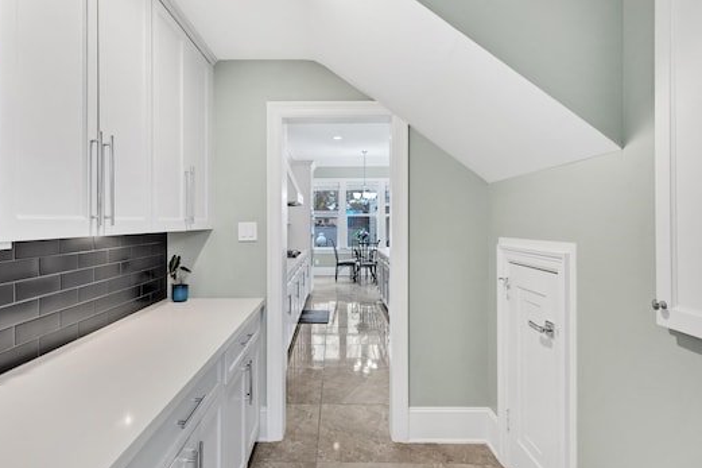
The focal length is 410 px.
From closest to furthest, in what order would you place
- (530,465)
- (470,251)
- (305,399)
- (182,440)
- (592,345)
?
(182,440)
(592,345)
(530,465)
(470,251)
(305,399)

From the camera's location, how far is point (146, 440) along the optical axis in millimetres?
943

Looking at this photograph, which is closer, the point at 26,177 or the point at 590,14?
the point at 26,177

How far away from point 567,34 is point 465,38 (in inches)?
13.5

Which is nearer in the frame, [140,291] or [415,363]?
[140,291]

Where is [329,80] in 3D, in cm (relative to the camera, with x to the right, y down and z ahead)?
(-14, -95, 251)

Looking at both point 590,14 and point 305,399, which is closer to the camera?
point 590,14

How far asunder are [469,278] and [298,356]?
2.16 m

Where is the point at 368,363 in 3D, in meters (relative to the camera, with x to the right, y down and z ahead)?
(0.15, 1.20, 3.92)

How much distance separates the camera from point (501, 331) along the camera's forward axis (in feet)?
7.75

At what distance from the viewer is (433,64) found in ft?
5.47

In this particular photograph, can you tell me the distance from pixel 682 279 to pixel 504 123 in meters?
0.89

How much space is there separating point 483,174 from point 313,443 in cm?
189

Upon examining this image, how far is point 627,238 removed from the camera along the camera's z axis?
4.44 ft

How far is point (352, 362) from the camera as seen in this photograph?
12.9 feet

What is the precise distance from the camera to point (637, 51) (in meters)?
1.33

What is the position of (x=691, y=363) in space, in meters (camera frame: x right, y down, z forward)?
(0.86, 0.33, 1.12)

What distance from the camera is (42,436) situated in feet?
2.95

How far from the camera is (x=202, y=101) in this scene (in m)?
2.28

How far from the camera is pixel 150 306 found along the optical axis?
88.2 inches

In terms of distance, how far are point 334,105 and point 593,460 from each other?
82.0 inches

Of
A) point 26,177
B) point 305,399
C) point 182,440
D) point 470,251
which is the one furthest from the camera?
point 305,399

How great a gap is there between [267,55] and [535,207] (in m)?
1.72
